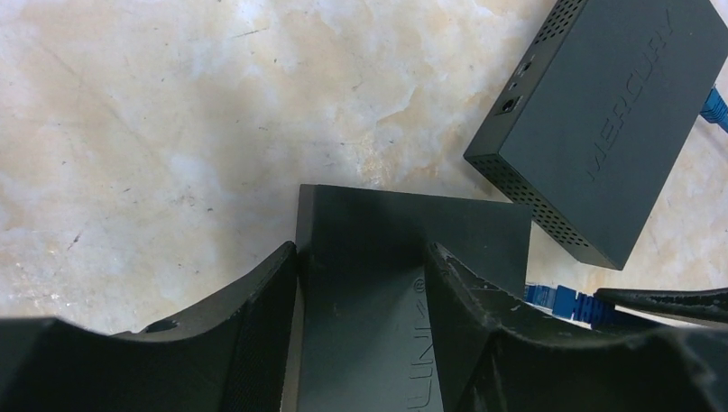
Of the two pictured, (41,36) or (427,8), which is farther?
(427,8)

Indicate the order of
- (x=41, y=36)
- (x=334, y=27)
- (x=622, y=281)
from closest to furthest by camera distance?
(x=41, y=36) → (x=334, y=27) → (x=622, y=281)

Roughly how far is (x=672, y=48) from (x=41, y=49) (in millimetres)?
285

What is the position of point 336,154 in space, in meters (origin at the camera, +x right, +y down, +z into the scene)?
(-0.012, -0.022, 0.166)

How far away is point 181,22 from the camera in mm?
142

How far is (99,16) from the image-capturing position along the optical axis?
0.435ft

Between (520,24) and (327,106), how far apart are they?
0.377 feet

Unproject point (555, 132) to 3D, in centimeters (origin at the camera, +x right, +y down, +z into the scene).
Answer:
(8.8, -3.4, 17.7)

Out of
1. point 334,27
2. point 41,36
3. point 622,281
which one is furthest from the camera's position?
point 622,281

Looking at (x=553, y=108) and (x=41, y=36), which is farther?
(x=553, y=108)

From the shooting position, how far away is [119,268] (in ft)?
0.454

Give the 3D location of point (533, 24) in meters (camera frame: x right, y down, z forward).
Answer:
(0.089, -0.095, 0.202)

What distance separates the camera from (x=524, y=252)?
172mm

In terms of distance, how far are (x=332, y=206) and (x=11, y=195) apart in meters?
0.105

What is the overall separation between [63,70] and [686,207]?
0.342 m

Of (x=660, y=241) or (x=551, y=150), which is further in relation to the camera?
(x=660, y=241)

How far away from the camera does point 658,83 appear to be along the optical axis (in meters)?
0.203

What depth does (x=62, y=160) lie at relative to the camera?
0.428 ft

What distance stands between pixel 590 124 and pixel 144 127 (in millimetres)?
194

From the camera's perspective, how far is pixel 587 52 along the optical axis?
0.183 meters

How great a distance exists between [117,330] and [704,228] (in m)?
0.345

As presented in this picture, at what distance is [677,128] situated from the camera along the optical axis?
0.686 ft

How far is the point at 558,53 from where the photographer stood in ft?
0.579
